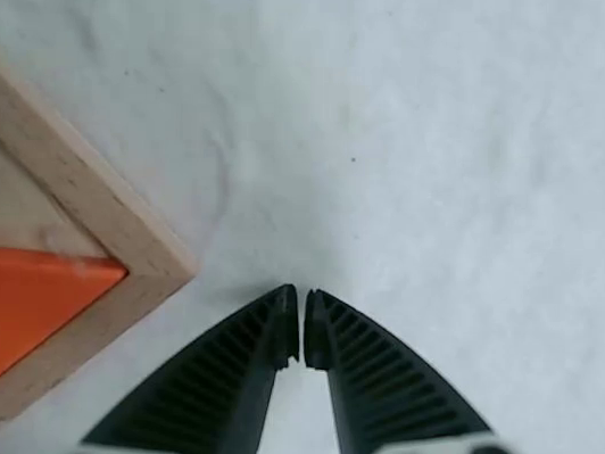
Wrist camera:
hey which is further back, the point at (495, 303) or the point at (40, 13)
The point at (495, 303), it's more distant.
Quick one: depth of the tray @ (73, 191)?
Maybe 0.105 m.
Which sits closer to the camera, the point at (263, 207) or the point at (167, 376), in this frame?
The closer one is the point at (167, 376).
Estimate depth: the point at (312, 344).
Approximately 0.110 m.
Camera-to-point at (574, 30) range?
Approximately 0.105 m.
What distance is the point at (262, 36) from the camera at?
I'd say 0.104 m.
